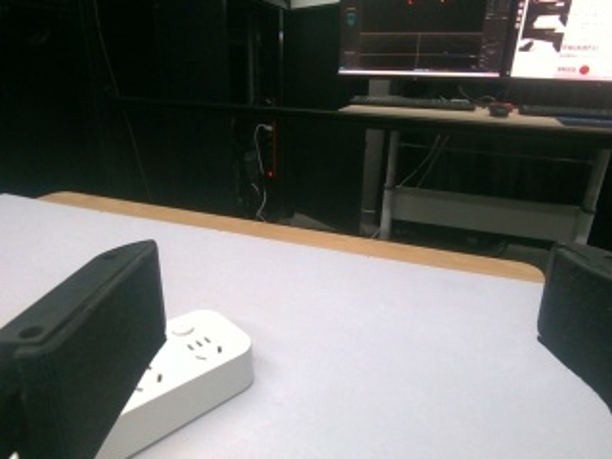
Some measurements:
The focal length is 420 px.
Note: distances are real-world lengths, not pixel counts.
Input: Distance from the spot at pixel x=270, y=343 to the spot at pixel x=205, y=173?
Output: 1.57 m
Input: Let me know the depth of the spot at pixel x=280, y=291.
Output: 0.41 m
Input: quick q: the spot at pixel x=305, y=182 farther from cam than the spot at pixel x=81, y=144?
Output: yep
Input: Is it the spot at pixel x=205, y=173 or the spot at pixel x=270, y=343 that's farther from the camera?
Output: the spot at pixel x=205, y=173
Input: Determine whether the spot at pixel x=534, y=104 is located at a distance greater than 2.8 m from the camera.
Output: nope
